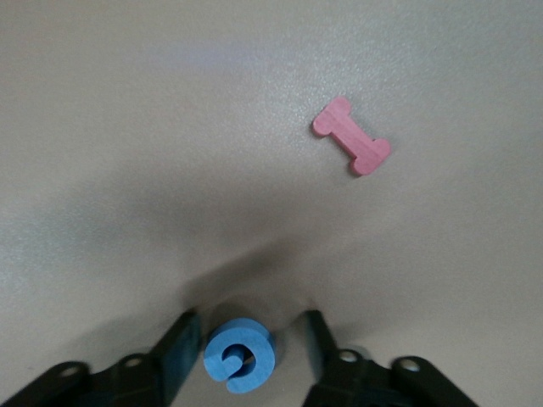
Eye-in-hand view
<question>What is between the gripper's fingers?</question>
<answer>A round blue letter-like piece.</answer>
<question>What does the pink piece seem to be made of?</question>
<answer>It looks like painted wood, though it could be plastic or foam.</answer>
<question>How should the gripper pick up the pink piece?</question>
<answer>Pinch it across its narrow middle.</answer>
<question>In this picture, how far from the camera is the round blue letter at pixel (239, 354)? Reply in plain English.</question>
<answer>143 millimetres.</answer>
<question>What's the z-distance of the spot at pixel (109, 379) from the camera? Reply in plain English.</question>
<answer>Roughly 109 millimetres from the viewpoint.</answer>
